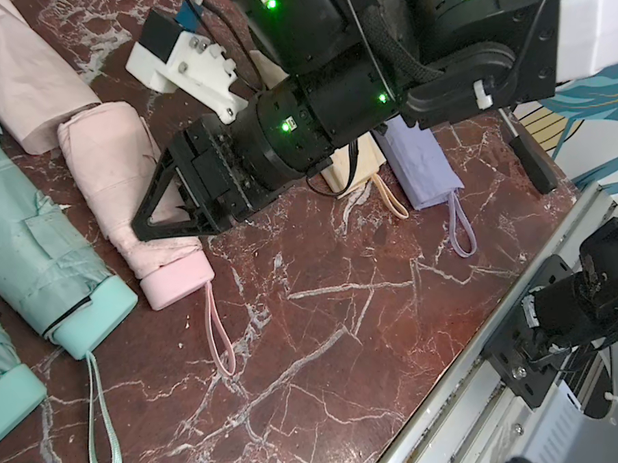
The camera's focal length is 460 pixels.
Which lies at a shorter distance from the camera: the pink umbrella at (106, 164) or pixel (320, 194)?
Answer: the pink umbrella at (106, 164)
What is the distance between the camera and pixel (273, 331)?
Answer: around 38.8 centimetres
Tell me: pixel (369, 152) or pixel (222, 181), which is nearer the camera?
Answer: pixel (222, 181)
Range to pixel (47, 219)?
Answer: around 29.8 centimetres
Pixel (2, 232) — depth?
Answer: around 28.0 centimetres
Guess how far pixel (145, 163) is from the lens.
Answer: around 35.6 centimetres
Distance of pixel (222, 181) relative to pixel (369, 152)?
Answer: around 22.6 centimetres
